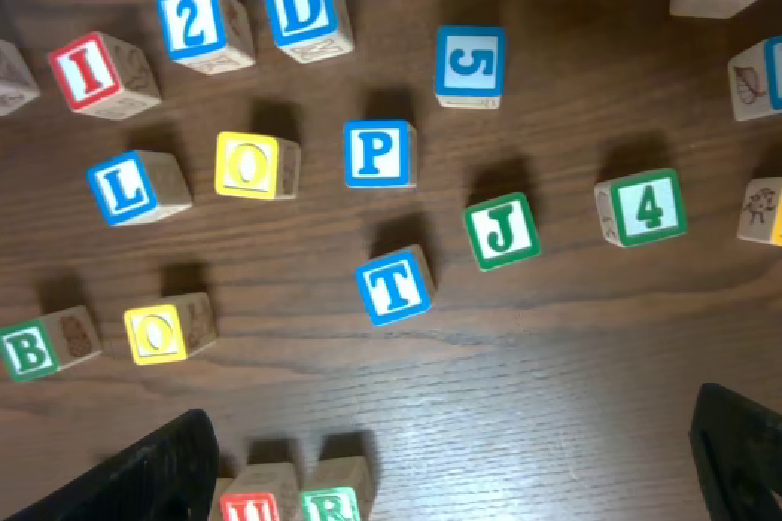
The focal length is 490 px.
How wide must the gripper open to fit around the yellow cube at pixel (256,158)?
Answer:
About 0.040 metres.
